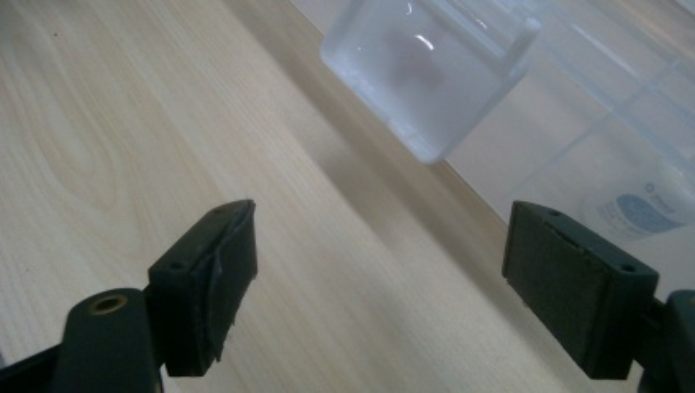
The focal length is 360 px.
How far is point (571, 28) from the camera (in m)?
0.23
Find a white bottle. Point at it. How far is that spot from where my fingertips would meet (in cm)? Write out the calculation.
Where the fingertips would meet: pixel (375, 217), depth ≈ 11.2 cm
White bottle: pixel (643, 207), depth ≈ 15.0 cm
Ahead = object depth - fingertip depth = 15.0 - 11.2 = 3.8 cm
Right of the fingertips ≈ 11.7 cm
Down from the fingertips ≈ -0.2 cm
Distance = √(ahead² + right² + down²) = √(3.8² + 11.7² + (-0.2)²) = 12.3 cm
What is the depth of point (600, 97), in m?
0.22
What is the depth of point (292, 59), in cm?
20.9
